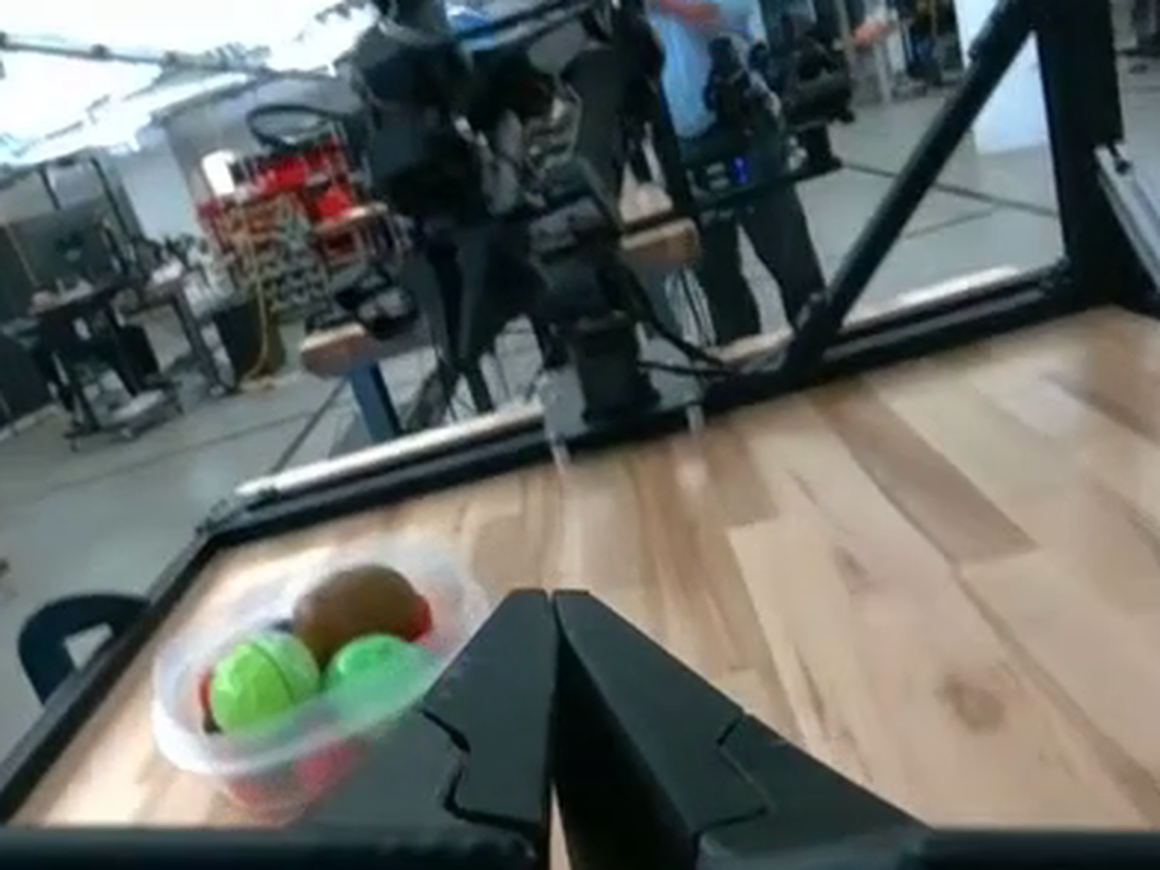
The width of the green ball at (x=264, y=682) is 5.1cm.
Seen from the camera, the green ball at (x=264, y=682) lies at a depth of 44.1cm.
